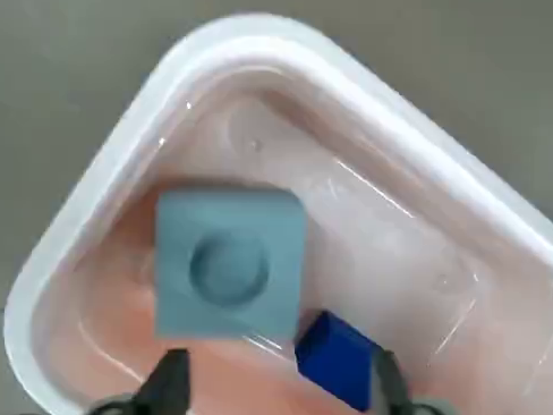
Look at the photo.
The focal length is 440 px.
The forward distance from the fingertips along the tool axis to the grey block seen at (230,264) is sixteen centimetres.
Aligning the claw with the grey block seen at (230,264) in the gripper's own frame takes five centimetres to the left and zero centimetres up.
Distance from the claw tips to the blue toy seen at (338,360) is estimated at twenty-two centimetres.
